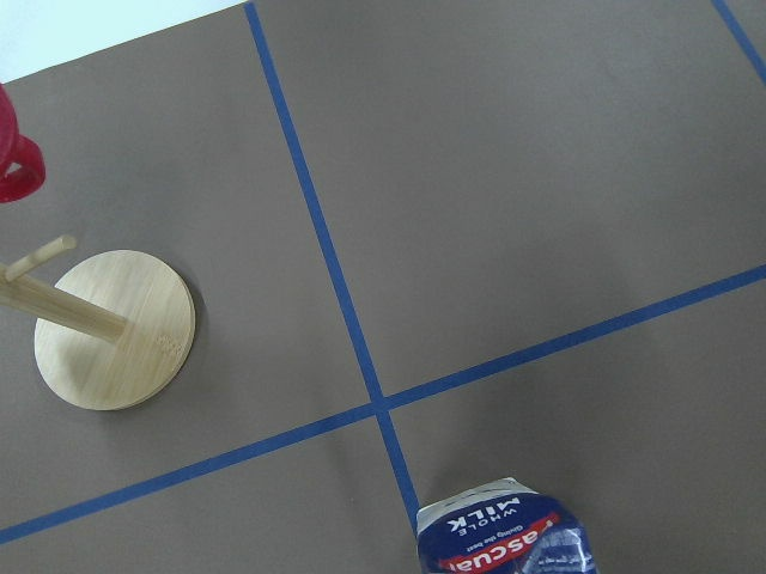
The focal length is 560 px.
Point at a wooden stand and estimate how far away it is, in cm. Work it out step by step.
Pixel: (115, 323)
Opposite edges: (35, 354), (175, 274)
Size in the image = √((175 - 35)² + (354 - 274)²) = 161 px
Actual size ≈ 12.9 cm
Distance = focal length × actual size / size in the image = 560 × 12.9 / 161 = 44.9 cm
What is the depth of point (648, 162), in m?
0.465
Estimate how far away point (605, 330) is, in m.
0.430
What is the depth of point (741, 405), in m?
0.408
